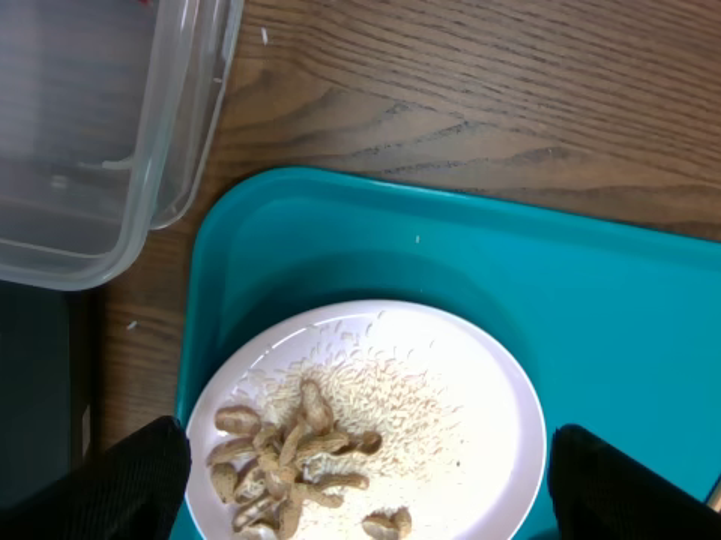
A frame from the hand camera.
Is the point at x=114, y=174 in excess of 5.8 inches from the lens?
Answer: Yep.
Find the distance between the point at x=308, y=134 and the camera.
Answer: 9 inches.
Estimate the distance from the camera to the point at x=268, y=422.
Answer: 10 inches.
Find the depth of the point at x=564, y=434.
Answer: 4 inches.
In this image, which is closer: the point at x=221, y=455 or the point at x=84, y=518?
Answer: The point at x=84, y=518.
How much distance lies between the point at x=308, y=134 and the point at x=84, y=518, point to point?
Answer: 7 inches.
